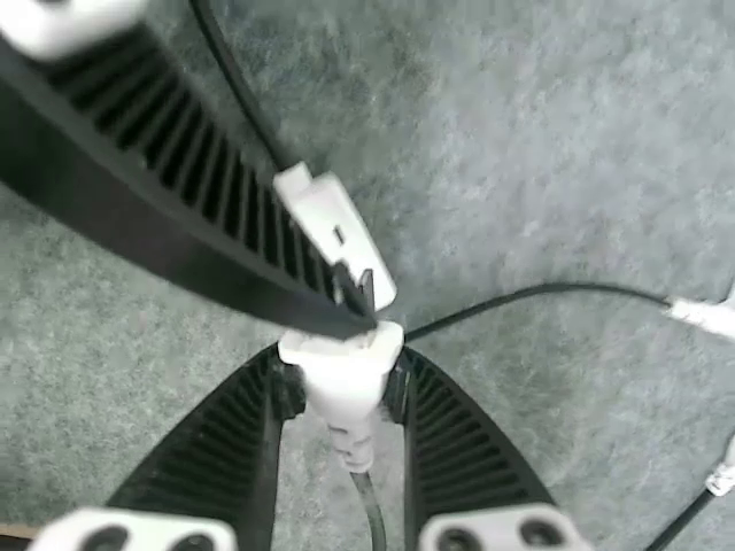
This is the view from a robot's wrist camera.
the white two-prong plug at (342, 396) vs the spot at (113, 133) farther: The white two-prong plug at (342, 396).
